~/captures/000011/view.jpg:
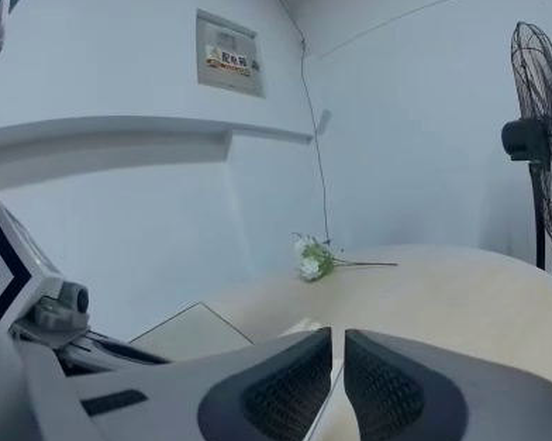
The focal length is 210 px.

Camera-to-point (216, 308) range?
648 millimetres
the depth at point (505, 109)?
697 millimetres
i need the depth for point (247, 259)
1298 millimetres
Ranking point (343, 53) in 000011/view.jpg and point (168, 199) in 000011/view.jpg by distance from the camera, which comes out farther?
Point (343, 53) in 000011/view.jpg
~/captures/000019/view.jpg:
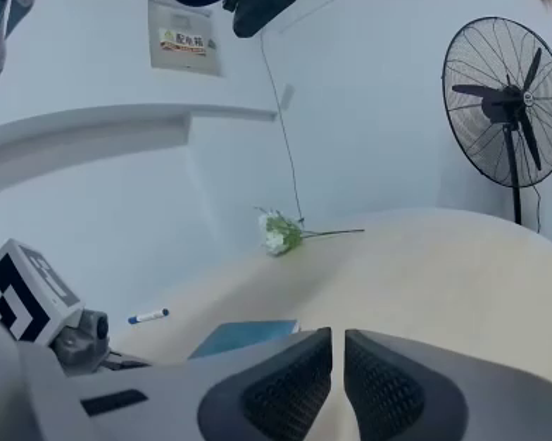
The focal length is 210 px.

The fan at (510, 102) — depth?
433 millimetres
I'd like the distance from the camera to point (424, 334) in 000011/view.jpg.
248 millimetres
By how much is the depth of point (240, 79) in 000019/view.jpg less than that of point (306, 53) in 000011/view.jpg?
276 millimetres
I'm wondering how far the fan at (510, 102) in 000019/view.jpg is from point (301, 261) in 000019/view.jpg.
993 millimetres
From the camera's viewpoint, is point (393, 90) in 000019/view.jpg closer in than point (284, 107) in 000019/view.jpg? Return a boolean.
True
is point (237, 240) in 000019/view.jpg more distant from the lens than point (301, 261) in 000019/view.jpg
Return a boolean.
True
